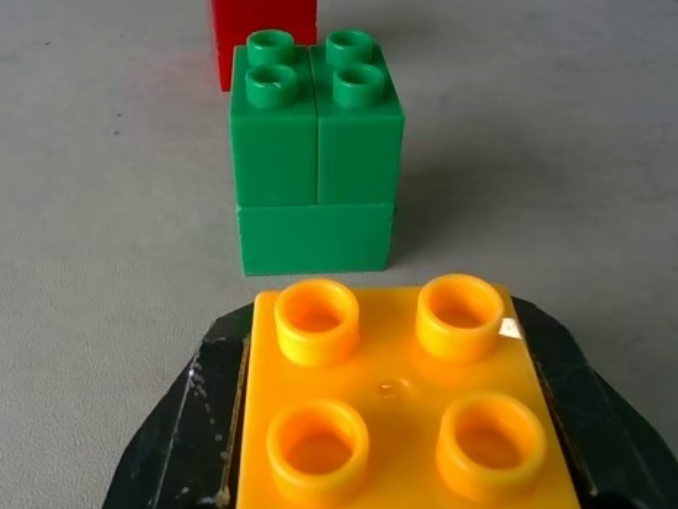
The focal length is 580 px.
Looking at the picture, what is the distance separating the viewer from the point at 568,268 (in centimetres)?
12.7

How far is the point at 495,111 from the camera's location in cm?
17.8

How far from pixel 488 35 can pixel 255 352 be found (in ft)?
0.63

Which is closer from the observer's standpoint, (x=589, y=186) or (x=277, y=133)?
(x=277, y=133)

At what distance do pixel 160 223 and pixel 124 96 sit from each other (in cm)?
7.0

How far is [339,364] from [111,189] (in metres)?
0.10

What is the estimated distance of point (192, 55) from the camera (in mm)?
207

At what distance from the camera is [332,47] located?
0.382 feet

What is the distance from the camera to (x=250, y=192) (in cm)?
11.0

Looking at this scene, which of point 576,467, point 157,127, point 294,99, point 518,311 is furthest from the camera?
point 157,127

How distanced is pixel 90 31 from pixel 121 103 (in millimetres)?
65

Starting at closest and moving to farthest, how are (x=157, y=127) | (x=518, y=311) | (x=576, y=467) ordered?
(x=576, y=467)
(x=518, y=311)
(x=157, y=127)

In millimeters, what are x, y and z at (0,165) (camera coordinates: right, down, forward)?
(-94, -25, 155)

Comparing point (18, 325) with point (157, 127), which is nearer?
point (18, 325)

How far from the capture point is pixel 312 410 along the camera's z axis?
5.9cm

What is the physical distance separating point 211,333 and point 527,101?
0.14 m

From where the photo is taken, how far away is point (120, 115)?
0.575 feet

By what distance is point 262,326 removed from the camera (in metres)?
0.07

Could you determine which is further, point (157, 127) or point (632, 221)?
point (157, 127)

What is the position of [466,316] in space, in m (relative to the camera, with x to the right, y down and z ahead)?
(0.016, 0.008, 0.072)

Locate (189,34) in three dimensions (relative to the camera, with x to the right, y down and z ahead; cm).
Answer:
(-5.7, -8.4, 22.1)

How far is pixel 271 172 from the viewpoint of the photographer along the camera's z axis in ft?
0.35

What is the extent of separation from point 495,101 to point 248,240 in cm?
10.4
